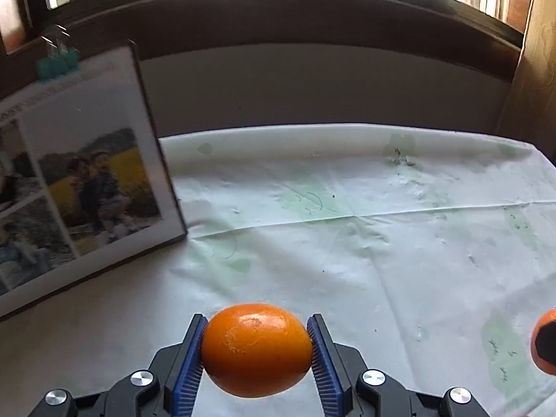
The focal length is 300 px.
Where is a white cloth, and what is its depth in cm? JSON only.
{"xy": [431, 247], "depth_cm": 20.1}
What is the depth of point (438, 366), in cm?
14.4
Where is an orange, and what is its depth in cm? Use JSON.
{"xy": [257, 349], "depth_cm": 9.4}
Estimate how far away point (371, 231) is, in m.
0.212
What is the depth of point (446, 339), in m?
0.154
